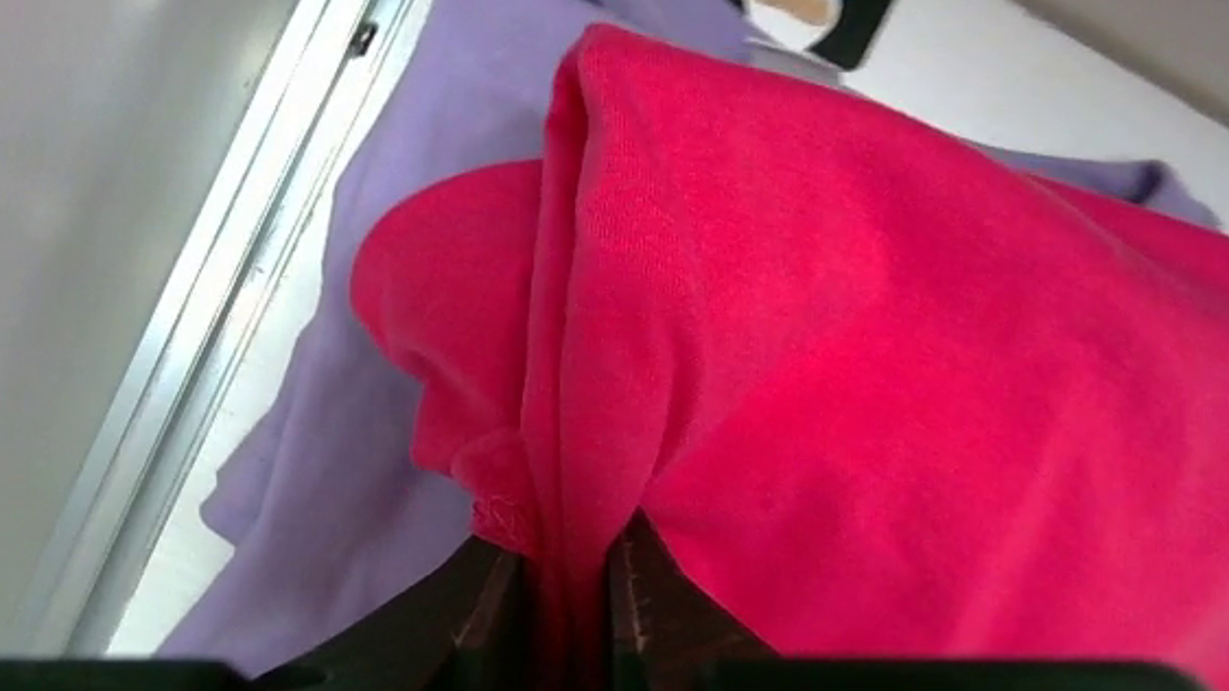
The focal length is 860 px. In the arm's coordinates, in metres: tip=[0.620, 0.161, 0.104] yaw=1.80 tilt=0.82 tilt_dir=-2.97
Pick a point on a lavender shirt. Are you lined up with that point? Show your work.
Lavender shirt: at (390, 394)
Going straight down, the gripper lands at: (571, 522)
Gap right in the picture ≈ -0.042 m
Gap up in the picture ≈ 0.020 m
Picture right, in the arm's axes = (cos(yaw), sin(yaw)) = (cos(1.80), sin(1.80)) = (-0.227, 0.974)
Picture up, in the arm's axes = (-sin(yaw), cos(yaw)) = (-0.974, -0.227)
Move = gap right × picture right + gap up × picture up = -0.042 × (-0.227, 0.974) + 0.020 × (-0.974, -0.227) = (-0.010, -0.045) m
Goal = tip + move = (0.620, 0.161) + (-0.010, -0.045) = (0.610, 0.116) m
Length of the move = √((-0.010)² + (-0.045)²) = 0.046 m
Lined up (within 0.02 m)? 0.046 ≥ 0.02, so no
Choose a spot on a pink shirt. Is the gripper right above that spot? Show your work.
Pink shirt: at (880, 353)
Going straight down, the gripper lands at: (571, 522)
Gap right in the picture ≈ 0.060 m
Gap up in the picture ≈ 0.029 m
Picture right, in the arm's axes = (cos(yaw), sin(yaw)) = (cos(1.80), sin(1.80)) = (-0.227, 0.974)
Picture up, in the arm's axes = (-sin(yaw), cos(yaw)) = (-0.974, -0.227)
Move = gap right × picture right + gap up × picture up = 0.060 × (-0.227, 0.974) + 0.029 × (-0.974, -0.227) = (-0.042, 0.052) m
Goal = tip + move = (0.620, 0.161) + (-0.042, 0.052) = (0.578, 0.213) m
Length of the move = √((-0.042)² + 0.052²) = 0.067 m
Lined up (within 0.02 m)? 0.067 ≥ 0.02, so no
